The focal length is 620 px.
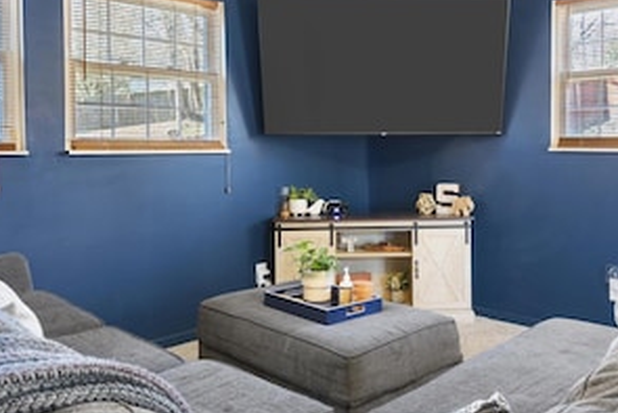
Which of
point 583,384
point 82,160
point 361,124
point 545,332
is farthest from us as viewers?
point 361,124

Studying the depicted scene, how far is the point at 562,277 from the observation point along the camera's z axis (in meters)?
3.78

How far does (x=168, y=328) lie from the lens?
12.8 feet

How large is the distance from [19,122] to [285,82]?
5.15 ft

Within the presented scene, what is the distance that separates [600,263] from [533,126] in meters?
0.96

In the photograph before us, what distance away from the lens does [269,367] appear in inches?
98.3

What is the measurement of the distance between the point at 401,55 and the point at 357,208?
1426 millimetres

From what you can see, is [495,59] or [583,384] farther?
[495,59]

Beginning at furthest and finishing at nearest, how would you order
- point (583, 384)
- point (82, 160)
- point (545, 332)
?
point (82, 160)
point (545, 332)
point (583, 384)

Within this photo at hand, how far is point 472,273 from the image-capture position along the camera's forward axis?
4.28 metres

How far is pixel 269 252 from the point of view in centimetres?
434

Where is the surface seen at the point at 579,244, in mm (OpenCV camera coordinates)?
(1674, 231, 3696)

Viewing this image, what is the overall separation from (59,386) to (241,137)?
11.1 feet

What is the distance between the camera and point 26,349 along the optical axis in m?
0.98

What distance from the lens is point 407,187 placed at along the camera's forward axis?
4.74 m

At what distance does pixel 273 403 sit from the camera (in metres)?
1.90

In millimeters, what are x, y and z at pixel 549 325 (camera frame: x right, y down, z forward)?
(937, 459, 2352)

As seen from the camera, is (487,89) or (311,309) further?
(487,89)

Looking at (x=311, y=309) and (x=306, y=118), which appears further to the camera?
(x=306, y=118)

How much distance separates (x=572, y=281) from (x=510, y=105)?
1213mm

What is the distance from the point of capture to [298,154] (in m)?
4.51

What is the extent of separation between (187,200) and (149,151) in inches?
15.0

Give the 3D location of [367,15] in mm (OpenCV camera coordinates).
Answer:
(392, -1243, 3962)
